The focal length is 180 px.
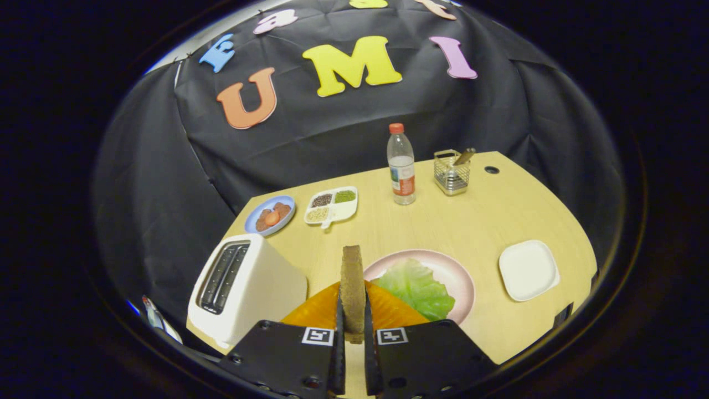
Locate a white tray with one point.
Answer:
(528,269)

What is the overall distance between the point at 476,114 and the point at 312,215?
0.884 m

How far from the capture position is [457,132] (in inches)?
27.20

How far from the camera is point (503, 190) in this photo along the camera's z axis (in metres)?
0.424

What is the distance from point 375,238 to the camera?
1.331ft

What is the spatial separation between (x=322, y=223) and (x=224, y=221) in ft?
2.468

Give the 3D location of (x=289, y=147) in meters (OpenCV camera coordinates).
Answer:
(-0.314, -0.290, 0.725)

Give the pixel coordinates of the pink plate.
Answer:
[462,280]

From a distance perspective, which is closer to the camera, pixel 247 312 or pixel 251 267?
pixel 247 312

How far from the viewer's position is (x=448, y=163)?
1.455ft

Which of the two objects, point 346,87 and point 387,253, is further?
point 346,87

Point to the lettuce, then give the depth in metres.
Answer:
(416,288), 0.224 metres

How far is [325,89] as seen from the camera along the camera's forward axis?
0.584 meters

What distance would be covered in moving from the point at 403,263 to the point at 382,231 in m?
0.134

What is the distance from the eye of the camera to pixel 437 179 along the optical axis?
490 mm

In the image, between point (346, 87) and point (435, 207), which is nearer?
point (435, 207)

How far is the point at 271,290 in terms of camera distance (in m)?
0.199

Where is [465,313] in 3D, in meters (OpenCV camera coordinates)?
(0.159, 0.190, 0.179)

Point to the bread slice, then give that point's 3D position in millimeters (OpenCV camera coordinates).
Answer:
(353,288), at (-5, 69, 113)

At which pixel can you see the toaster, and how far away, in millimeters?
[243,285], 158 millimeters

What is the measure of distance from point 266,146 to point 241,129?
0.180 metres

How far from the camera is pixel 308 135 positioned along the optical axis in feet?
2.305
